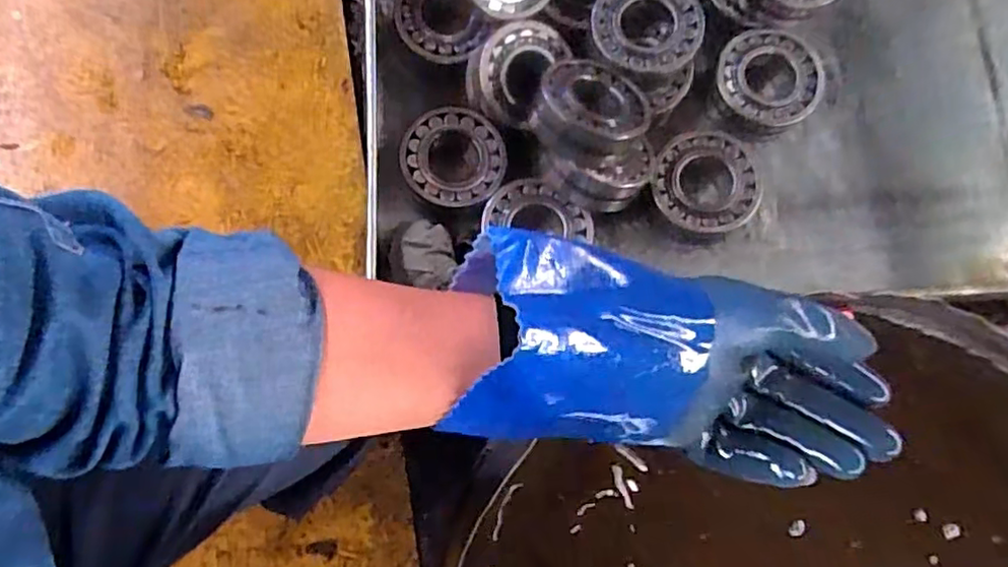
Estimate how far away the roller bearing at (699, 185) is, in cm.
71.0
